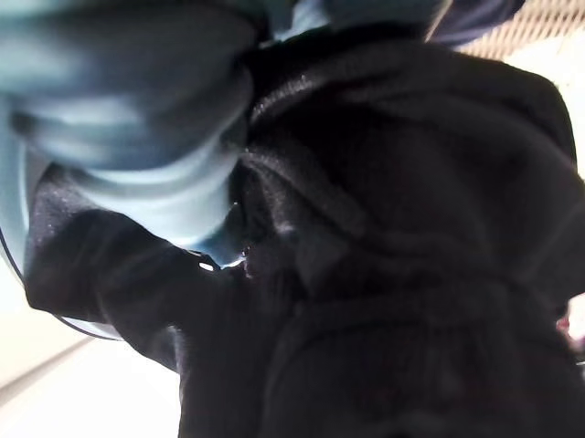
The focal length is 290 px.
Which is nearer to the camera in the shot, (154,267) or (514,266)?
(514,266)

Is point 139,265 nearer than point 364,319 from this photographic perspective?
No

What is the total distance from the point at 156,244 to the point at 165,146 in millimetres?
63

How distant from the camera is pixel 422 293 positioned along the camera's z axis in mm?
65

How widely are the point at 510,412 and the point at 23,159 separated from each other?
0.145m

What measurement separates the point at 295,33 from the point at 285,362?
7.8 centimetres

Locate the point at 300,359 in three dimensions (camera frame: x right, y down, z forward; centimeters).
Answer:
(0.5, 3.0, 6.7)

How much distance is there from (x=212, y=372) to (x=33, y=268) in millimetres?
84

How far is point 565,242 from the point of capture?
0.258 feet

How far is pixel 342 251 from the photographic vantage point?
6.9cm

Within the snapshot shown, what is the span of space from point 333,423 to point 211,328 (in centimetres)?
5.9

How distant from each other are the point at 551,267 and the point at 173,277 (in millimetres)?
126

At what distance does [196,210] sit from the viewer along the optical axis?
0.274 ft

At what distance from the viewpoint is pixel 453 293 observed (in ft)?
0.213

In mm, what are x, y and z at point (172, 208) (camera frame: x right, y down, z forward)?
(-30, -7, 81)

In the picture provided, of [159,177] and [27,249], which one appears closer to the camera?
[159,177]

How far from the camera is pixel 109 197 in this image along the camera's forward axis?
0.261 feet

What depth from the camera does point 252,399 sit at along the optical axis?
0.264 ft

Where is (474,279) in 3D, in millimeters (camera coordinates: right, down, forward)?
(45, 11, 67)

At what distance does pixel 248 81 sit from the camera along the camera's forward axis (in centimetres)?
6.7

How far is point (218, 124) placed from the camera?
0.067 meters
